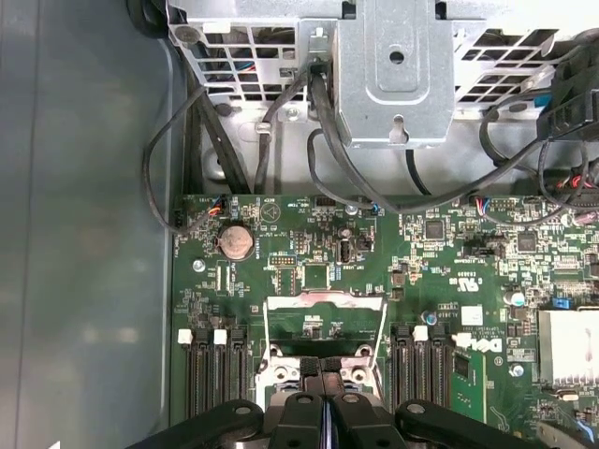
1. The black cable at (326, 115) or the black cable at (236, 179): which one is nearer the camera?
It's the black cable at (326, 115).
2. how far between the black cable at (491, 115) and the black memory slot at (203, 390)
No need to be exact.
Best guess: 258 millimetres.
